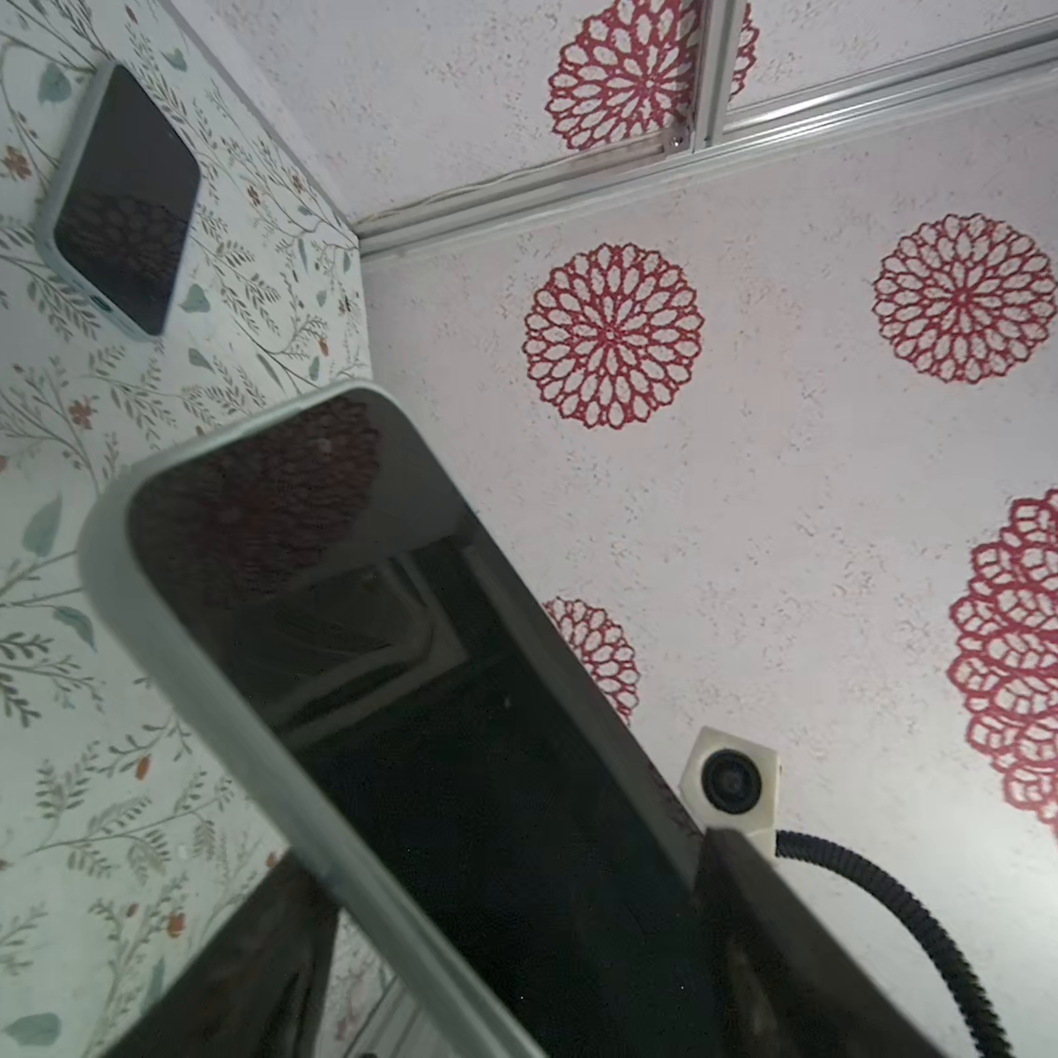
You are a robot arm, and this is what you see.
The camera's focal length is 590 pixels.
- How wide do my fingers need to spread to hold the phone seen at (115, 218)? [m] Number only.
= 0.086
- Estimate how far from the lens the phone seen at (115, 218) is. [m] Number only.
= 0.332
